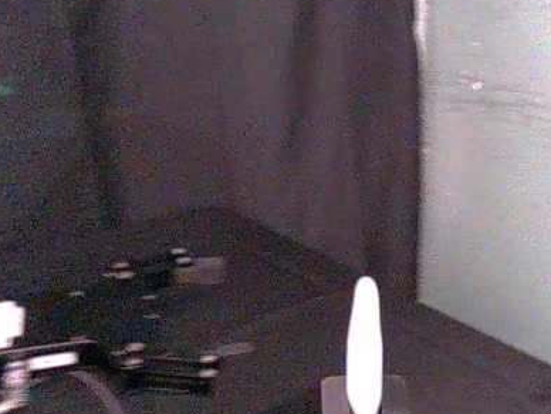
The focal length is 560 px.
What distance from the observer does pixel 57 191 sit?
2.549 ft

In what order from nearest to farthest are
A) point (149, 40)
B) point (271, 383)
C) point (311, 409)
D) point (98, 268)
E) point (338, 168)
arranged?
point (311, 409), point (271, 383), point (98, 268), point (149, 40), point (338, 168)

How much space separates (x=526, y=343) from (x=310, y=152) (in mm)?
444

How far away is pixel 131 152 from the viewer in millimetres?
816

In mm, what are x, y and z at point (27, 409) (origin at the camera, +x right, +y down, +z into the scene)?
(-194, 159, 463)

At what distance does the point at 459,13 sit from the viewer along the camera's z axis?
789 millimetres

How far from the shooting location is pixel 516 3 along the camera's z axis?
71.2cm

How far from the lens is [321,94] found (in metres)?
0.860

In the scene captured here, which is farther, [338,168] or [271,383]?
[338,168]

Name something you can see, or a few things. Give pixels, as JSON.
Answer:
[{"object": "spoon", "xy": [364, 356]}]

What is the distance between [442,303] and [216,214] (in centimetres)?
41.7

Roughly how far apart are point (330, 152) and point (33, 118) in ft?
1.403

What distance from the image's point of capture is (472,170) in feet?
2.752

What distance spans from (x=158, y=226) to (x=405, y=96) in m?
0.421

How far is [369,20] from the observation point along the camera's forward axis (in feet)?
2.691

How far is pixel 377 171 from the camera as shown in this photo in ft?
2.942

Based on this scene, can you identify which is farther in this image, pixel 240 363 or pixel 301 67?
pixel 301 67

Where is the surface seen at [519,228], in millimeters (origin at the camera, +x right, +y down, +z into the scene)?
(358, 32, 794)
